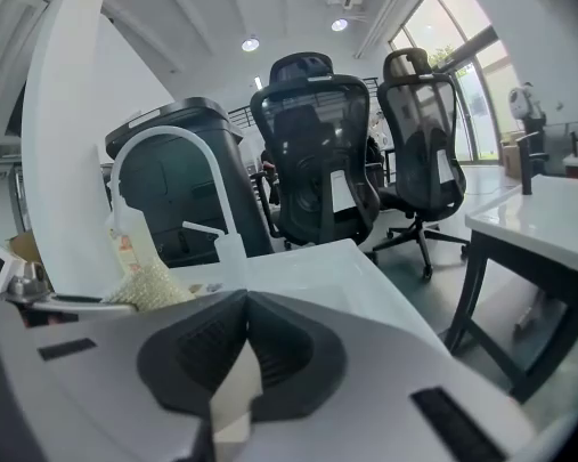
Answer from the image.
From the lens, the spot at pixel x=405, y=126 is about 27.4 inches away.
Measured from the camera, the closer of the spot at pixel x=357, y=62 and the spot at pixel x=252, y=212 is the spot at pixel x=252, y=212.
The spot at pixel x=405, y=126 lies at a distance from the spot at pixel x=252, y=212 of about 33.0 inches.
